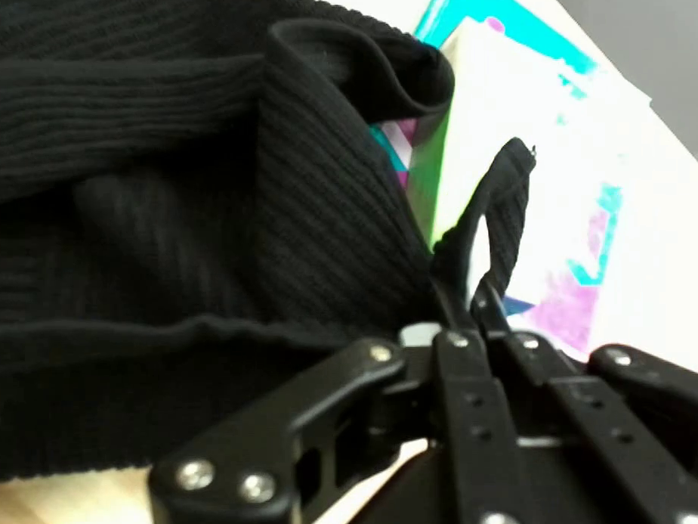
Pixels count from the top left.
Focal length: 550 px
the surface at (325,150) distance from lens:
168 mm
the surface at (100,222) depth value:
189 mm
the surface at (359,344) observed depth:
122 mm
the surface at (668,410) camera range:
108 mm
